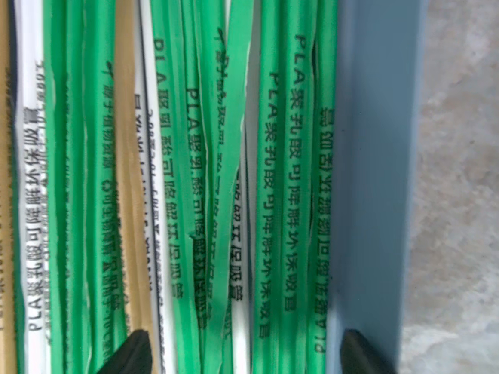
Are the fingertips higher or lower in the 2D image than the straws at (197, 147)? lower
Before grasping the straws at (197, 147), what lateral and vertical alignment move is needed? 2.3 cm left / 5.1 cm up
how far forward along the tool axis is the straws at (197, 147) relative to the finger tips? ~3.8 cm
